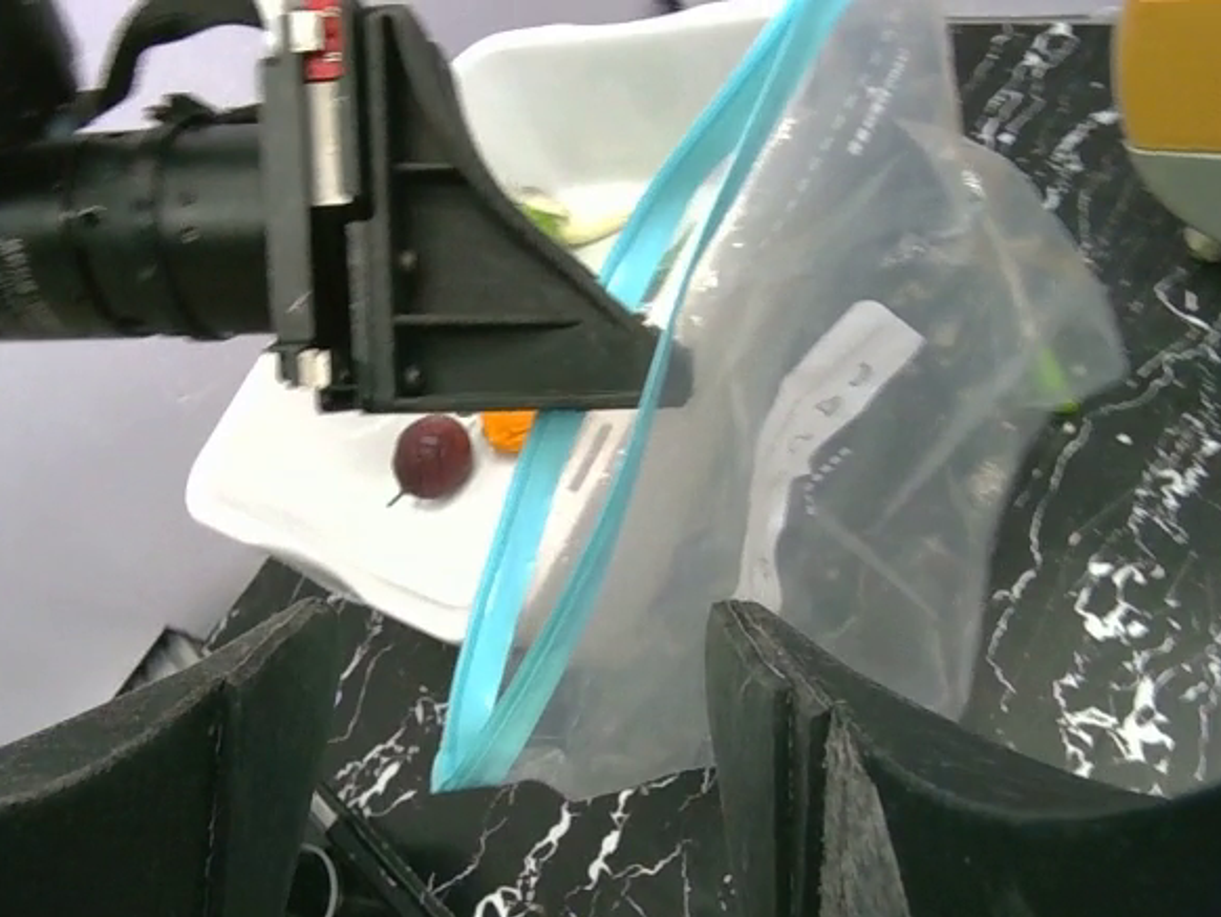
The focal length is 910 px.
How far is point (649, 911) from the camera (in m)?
0.473
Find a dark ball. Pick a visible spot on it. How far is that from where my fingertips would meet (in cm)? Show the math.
Where the fingertips would meet: at (519, 618), depth ~ 14.9 cm
Dark ball: at (435, 456), depth ~ 65.1 cm
Ahead = object depth - fingertip depth = 65.1 - 14.9 = 50.2 cm
Right of the fingertips ~ -8.8 cm
Down from the fingertips ~ -5.7 cm
Distance = sqrt(ahead**2 + right**2 + down**2) = sqrt(50.2**2 + (-8.8)**2 + (-5.7)**2) = 51.3 cm
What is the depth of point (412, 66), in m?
0.220
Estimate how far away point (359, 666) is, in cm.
65.7
